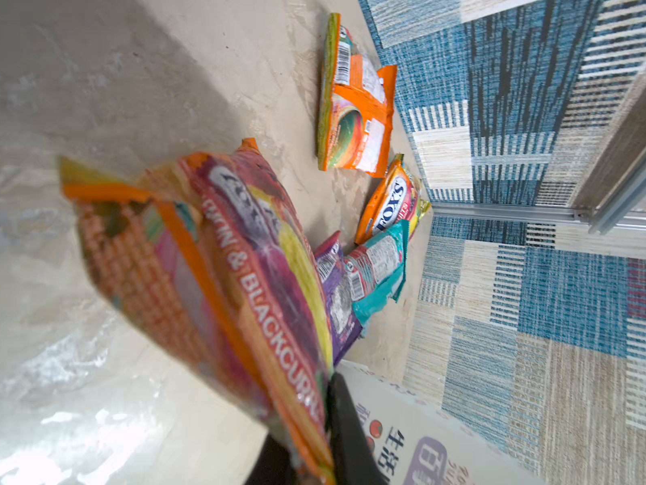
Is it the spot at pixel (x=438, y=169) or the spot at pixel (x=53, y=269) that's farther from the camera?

the spot at pixel (x=438, y=169)

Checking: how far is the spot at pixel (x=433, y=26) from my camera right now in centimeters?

~38.2cm

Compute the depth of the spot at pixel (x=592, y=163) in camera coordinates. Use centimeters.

~55.4cm

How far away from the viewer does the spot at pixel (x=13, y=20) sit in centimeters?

~10.4cm

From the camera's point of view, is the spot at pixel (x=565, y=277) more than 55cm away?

yes

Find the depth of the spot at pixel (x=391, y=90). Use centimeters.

~36.2cm

